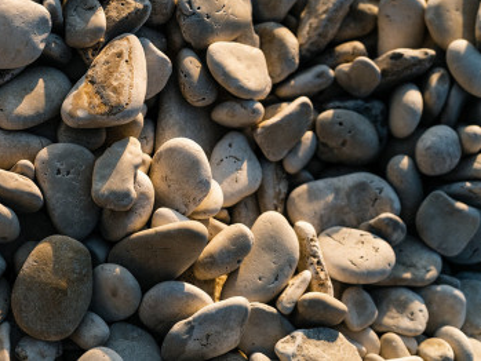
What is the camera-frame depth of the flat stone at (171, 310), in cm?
90.4
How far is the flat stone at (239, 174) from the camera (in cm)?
94.8
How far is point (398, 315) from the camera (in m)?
0.93
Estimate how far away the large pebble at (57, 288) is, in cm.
89.6
